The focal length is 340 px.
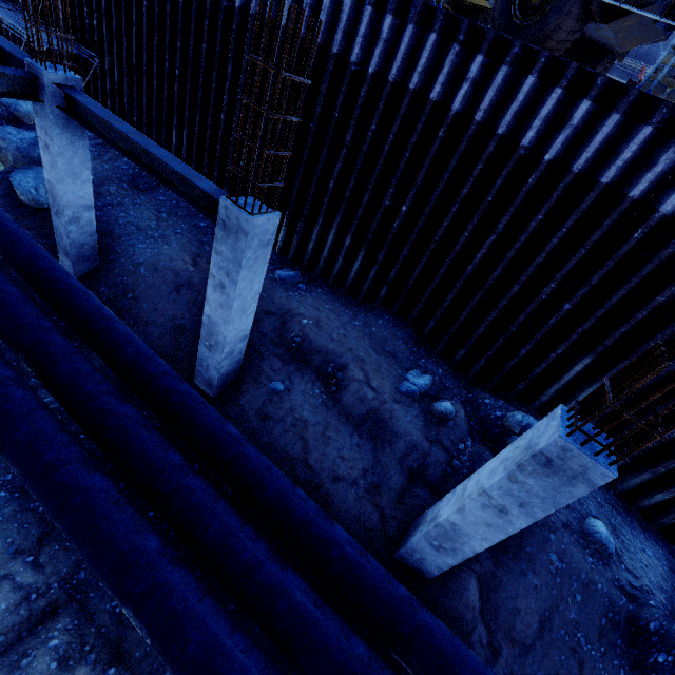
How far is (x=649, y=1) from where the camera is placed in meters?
6.38

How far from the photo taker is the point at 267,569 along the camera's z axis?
13.5ft

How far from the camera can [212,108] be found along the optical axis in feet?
31.4

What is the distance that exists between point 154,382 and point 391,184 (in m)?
6.38

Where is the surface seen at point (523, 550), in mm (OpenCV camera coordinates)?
(3249, 3709, 5891)

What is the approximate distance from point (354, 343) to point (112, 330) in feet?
16.0

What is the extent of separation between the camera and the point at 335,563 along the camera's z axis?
4473 mm

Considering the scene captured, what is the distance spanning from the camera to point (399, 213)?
7.90 metres

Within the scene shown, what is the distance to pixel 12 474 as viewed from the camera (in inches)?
211

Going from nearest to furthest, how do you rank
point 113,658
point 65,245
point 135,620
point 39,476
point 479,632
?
point 135,620
point 39,476
point 113,658
point 479,632
point 65,245

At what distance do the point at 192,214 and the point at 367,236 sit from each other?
581 cm

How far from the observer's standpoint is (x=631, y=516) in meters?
7.43

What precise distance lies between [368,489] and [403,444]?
109 centimetres

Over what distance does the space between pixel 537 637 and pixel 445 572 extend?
6.29ft

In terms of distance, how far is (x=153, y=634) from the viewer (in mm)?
3479

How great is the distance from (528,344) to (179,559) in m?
7.44

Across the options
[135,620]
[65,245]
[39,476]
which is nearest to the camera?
[135,620]

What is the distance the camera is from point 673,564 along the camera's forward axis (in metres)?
7.01

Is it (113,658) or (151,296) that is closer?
(113,658)

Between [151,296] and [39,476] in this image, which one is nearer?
[39,476]

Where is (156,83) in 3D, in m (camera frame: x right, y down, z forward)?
(-5.56, -7.80, 10.38)

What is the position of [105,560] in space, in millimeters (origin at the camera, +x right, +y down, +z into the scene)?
(-2545, 2453, 3711)

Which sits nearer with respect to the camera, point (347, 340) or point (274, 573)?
point (274, 573)
